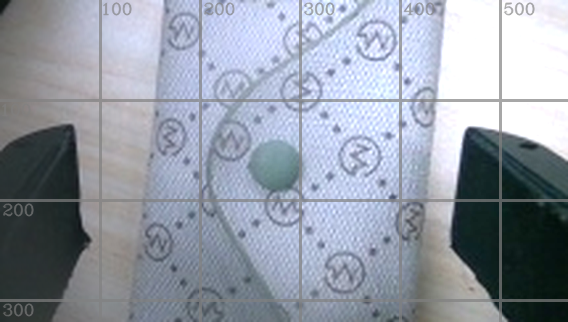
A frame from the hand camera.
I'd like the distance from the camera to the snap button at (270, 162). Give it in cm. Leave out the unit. 11.9
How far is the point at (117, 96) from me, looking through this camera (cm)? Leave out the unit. 14.8
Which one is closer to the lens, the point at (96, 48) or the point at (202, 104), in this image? point at (202, 104)
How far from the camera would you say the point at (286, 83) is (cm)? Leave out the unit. 12.0
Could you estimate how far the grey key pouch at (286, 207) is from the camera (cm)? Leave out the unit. 12.2
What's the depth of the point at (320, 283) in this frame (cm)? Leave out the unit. 12.2
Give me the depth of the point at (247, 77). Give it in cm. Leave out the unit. 12.5
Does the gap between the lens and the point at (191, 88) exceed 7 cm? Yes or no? yes
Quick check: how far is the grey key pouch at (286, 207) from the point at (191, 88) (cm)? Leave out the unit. 3.4
